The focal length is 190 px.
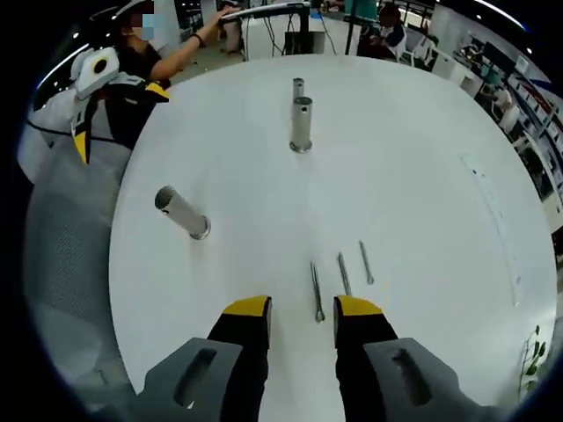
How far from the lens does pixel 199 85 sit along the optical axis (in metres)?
0.32

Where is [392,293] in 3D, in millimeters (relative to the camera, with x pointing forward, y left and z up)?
(140, -90, -70)

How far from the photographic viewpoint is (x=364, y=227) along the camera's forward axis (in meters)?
0.17

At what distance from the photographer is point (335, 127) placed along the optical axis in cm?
22.9

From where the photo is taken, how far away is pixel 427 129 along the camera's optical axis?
23.9cm

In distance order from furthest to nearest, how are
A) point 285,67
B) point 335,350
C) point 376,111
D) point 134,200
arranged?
1. point 285,67
2. point 376,111
3. point 134,200
4. point 335,350

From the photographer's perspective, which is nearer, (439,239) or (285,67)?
(439,239)

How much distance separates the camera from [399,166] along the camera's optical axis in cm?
20.0

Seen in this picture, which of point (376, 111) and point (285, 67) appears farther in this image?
point (285, 67)

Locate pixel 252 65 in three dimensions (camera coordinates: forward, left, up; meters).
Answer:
(0.352, 0.103, 0.380)

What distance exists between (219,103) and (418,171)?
1.090 feet

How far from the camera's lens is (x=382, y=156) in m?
0.21

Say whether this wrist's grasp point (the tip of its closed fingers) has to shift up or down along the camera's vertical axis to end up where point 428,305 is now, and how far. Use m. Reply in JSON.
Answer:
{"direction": "down", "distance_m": 0.026}

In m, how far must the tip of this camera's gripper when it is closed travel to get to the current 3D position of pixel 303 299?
0.02

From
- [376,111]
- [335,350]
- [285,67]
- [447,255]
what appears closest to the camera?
[335,350]

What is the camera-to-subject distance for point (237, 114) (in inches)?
9.77

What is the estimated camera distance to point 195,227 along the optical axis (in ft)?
0.49

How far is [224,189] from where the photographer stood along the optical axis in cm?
18.9

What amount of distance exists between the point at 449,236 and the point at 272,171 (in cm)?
21.8

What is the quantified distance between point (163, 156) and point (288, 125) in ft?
0.62

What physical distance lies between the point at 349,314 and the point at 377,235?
0.10m

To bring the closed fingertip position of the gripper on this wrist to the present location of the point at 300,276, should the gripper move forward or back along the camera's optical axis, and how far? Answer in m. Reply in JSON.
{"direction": "forward", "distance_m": 0.025}

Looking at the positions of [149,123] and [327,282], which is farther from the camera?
[149,123]

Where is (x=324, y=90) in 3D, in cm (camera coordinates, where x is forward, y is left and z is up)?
(27.6, -5.6, 22.1)

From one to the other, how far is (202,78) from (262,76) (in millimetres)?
177

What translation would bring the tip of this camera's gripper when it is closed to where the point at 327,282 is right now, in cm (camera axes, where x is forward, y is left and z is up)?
(2.2, -2.5, 0.6)

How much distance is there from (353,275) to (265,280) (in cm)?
7.5
